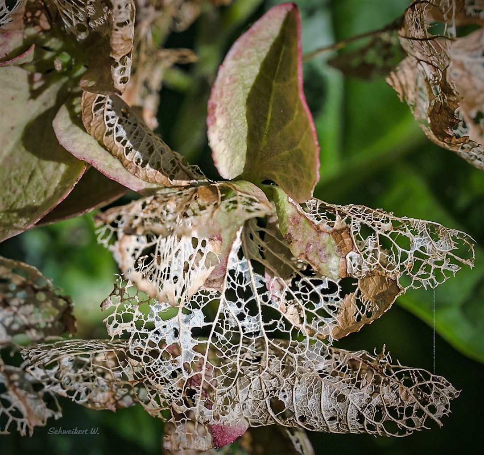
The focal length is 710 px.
Query: What's the camera depth reading for the leaf stem at x=352, y=39?
A: 14 cm
B: 4 cm
C: 27 cm
D: 7 cm
Result: A
